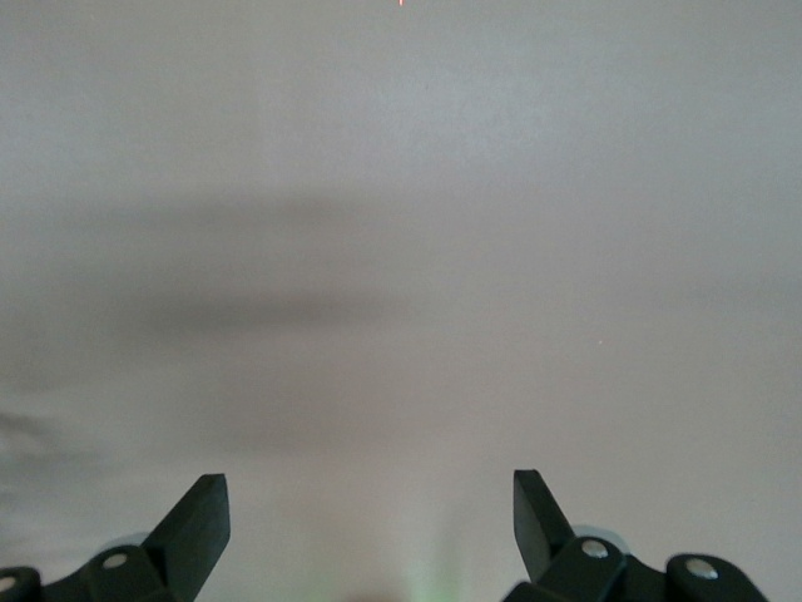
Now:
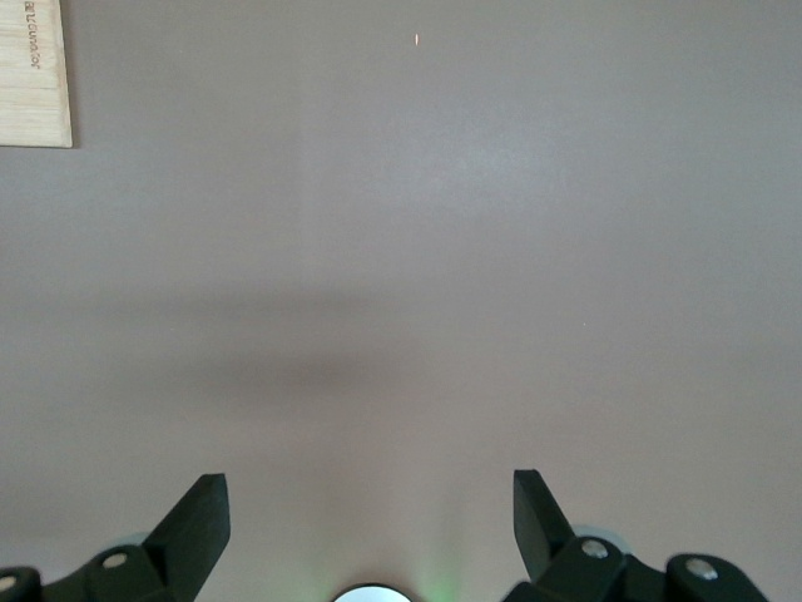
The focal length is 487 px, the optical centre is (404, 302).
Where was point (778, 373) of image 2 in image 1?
out of view
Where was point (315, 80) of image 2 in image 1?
[269, 56]
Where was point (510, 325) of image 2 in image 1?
[515, 346]
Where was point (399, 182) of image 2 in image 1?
[381, 184]
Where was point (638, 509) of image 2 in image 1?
[649, 530]
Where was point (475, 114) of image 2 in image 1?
[474, 97]
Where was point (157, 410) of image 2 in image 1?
[112, 451]
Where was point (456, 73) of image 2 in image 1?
[450, 43]
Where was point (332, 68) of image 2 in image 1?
[291, 39]
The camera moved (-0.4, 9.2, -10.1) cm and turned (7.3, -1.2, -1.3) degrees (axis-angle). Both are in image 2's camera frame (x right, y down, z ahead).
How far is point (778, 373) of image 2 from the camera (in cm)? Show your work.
In image 1: out of view, so can't triangulate
Estimated depth ≈ 65.5 cm
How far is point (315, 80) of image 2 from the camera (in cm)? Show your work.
In image 1: (269, 56)
Lens distortion: small
With the camera's turn undone = (269, 56) rotated by (-7.3, 1.2, 1.3) degrees = (291, 128)
Parallax in y = 128 - 80 = 48 px
Pixels from centre = 128 - 302 = -174 px
Depth = (focal length × move down - pixels from centre × move ahead) / parallax = (487 × 9.2 - (-174) × (-10.1)) / 48 = (4480.4 - 1757.4) / 48 = 2723 / 48 = 56.7 cm
